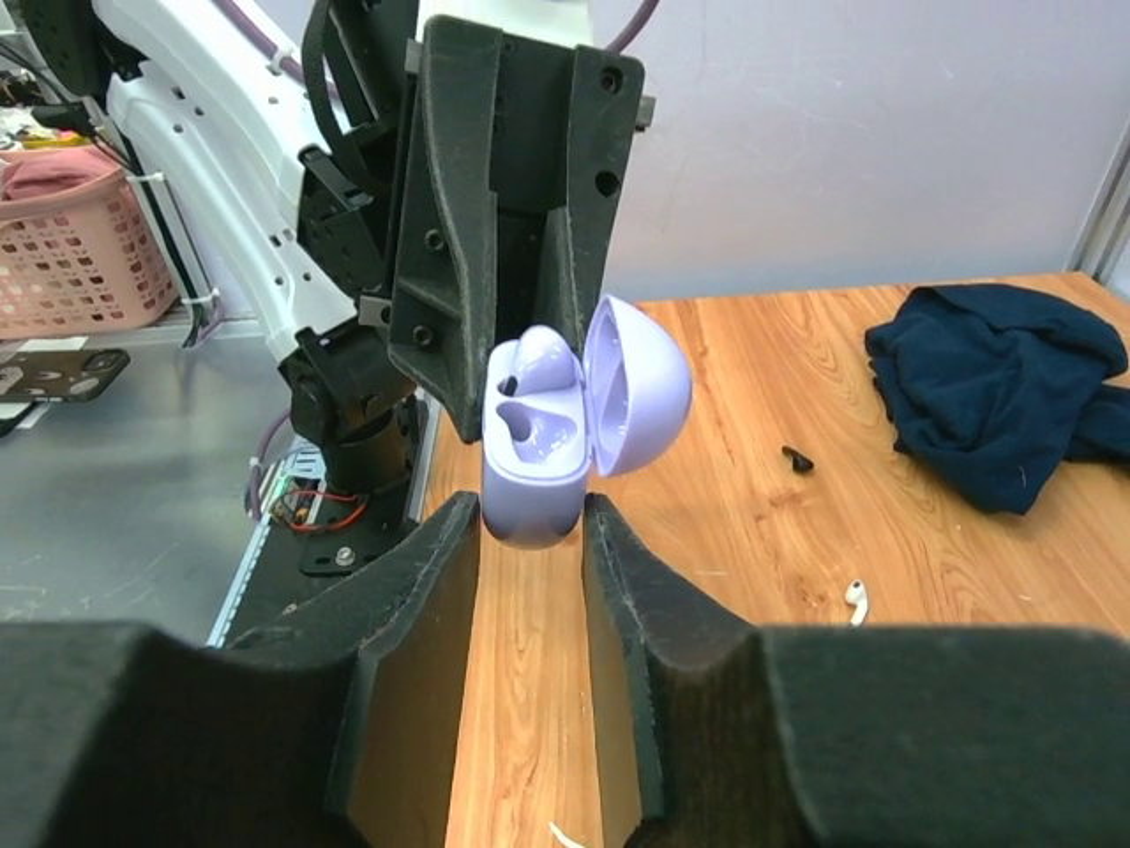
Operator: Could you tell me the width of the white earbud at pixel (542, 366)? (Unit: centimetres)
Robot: 1.2cm.
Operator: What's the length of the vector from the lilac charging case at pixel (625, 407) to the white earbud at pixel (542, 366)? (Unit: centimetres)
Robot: 2.5cm.
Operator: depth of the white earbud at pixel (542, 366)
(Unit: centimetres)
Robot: 13.7cm.
